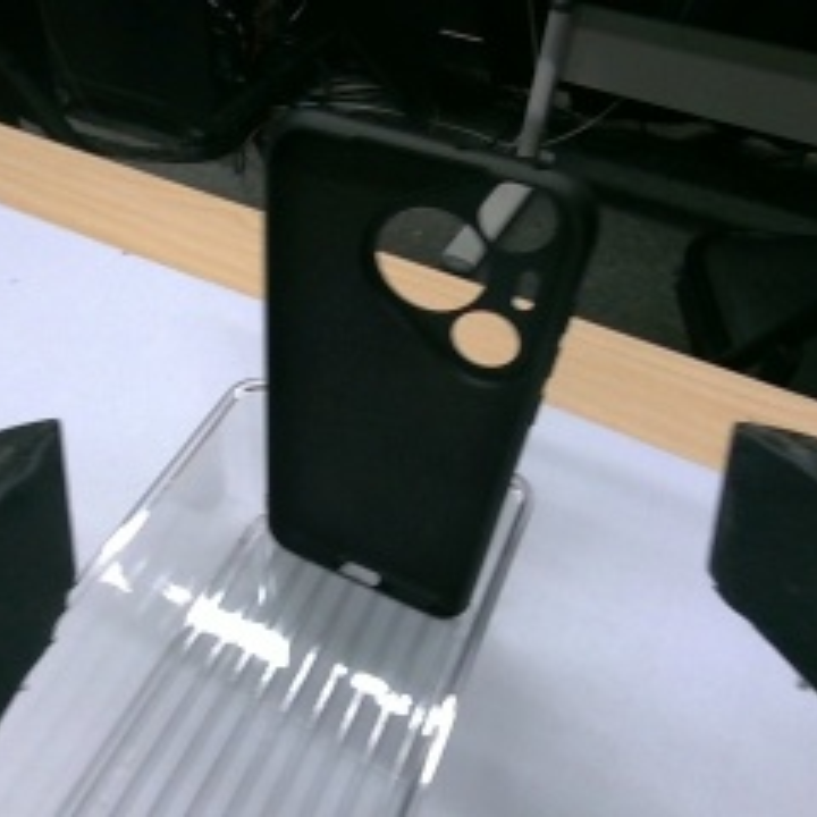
To fit around the black phone case, the fingers should spread 0.076 metres.
The black phone case has a depth from the camera of 0.216 metres.
